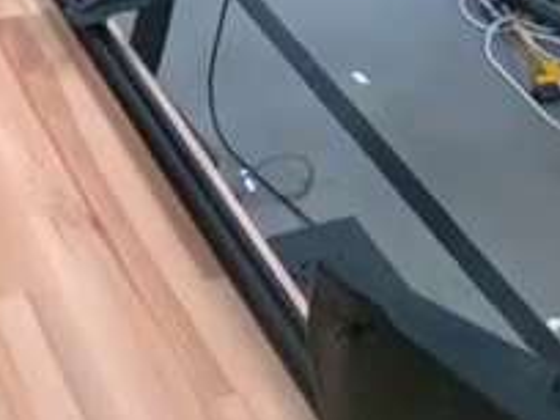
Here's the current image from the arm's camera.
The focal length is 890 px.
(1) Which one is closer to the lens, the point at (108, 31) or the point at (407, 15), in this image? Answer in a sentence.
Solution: Looking at the point at (108, 31) and the point at (407, 15), what sits nearer the lens is the point at (108, 31).
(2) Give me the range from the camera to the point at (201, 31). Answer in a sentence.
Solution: The point at (201, 31) has a depth from the camera of 2.23 metres.
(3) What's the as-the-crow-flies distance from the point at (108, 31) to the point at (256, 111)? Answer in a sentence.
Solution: The 3D distance between the point at (108, 31) and the point at (256, 111) comes to 1.37 metres.
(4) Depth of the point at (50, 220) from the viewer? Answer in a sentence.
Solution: The point at (50, 220) appears at a camera distance of 0.58 metres.
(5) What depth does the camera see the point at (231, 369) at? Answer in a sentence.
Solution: The range from the camera to the point at (231, 369) is 0.55 metres.
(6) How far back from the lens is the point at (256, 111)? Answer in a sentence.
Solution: The distance from the camera to the point at (256, 111) comes out to 2.07 metres.
